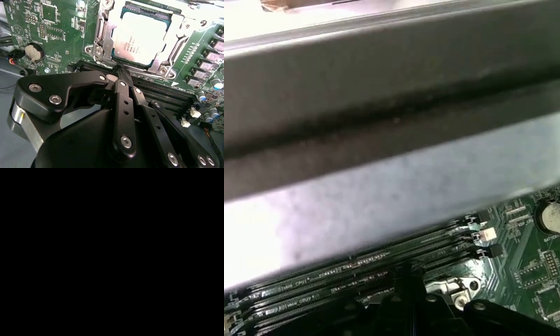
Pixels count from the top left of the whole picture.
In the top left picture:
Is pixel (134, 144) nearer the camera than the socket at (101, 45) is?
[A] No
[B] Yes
B
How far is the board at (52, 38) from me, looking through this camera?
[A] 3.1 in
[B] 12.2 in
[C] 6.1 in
C
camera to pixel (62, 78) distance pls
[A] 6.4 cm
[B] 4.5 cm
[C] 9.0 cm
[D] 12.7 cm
C
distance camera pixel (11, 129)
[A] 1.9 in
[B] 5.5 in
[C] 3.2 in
C
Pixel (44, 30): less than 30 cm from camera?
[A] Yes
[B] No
A
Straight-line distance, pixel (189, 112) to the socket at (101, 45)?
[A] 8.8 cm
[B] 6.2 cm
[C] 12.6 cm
C
